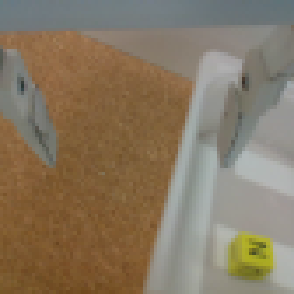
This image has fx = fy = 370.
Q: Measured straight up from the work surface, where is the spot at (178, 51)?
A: Around 2.3 cm.
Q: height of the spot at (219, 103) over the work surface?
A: Around 5.1 cm.
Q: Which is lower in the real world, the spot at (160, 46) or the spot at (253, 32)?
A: The spot at (160, 46).
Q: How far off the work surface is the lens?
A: Around 34.8 cm.
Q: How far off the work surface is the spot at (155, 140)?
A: Around 0.0 cm.
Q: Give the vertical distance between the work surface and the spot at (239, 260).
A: Around 3.3 cm.
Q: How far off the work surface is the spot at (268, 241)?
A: Around 3.9 cm.
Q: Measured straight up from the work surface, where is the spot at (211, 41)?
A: Around 4.8 cm.
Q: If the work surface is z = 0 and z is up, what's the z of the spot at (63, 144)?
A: Around 0.0 cm.
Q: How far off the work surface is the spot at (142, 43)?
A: Around 1.6 cm.
